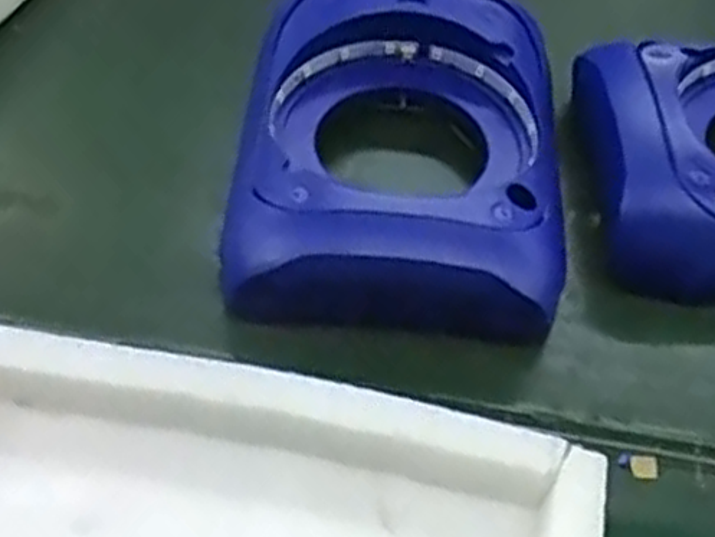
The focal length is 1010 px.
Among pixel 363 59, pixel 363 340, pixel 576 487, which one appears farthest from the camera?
pixel 363 59

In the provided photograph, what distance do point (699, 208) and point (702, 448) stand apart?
12.5 centimetres

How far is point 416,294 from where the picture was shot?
1.603ft

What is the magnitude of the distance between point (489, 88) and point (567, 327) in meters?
0.156

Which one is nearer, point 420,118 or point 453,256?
point 453,256

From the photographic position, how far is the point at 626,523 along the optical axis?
17.27 inches

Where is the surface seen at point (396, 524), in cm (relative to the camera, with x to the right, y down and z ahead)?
(1.6, 10.4, 40.8)

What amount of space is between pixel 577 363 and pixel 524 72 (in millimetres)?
175

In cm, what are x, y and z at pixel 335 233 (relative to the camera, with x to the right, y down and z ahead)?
(-1.0, -1.7, 48.4)

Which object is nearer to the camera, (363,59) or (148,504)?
(148,504)

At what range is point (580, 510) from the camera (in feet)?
1.270

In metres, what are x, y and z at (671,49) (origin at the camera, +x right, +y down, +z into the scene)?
(0.185, -0.129, 0.594)

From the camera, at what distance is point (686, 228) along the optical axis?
20.10 inches

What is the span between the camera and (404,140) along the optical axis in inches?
23.78

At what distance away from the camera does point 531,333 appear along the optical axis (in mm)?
501

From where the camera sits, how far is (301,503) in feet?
1.331

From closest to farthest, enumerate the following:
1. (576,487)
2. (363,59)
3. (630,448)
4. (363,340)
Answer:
(576,487)
(630,448)
(363,340)
(363,59)

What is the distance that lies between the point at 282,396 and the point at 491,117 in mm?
247

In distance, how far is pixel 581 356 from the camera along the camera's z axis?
19.99 inches

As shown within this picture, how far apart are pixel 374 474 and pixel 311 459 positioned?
0.027 m

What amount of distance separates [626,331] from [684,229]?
0.196 feet

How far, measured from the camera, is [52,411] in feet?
1.392
